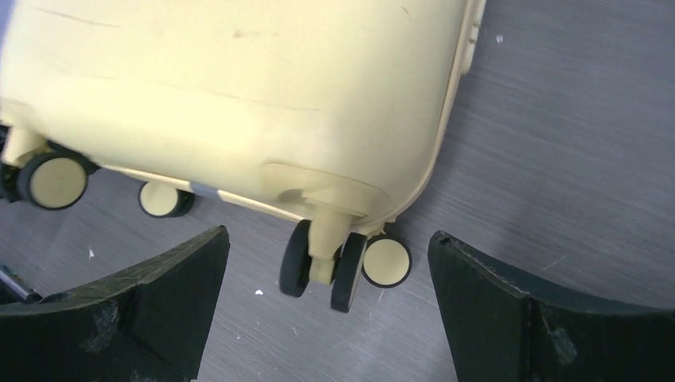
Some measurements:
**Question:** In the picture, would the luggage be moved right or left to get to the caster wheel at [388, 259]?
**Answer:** Right.

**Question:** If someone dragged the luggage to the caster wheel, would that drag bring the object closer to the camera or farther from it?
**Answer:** Farther.

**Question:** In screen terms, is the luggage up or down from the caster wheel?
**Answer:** Up.

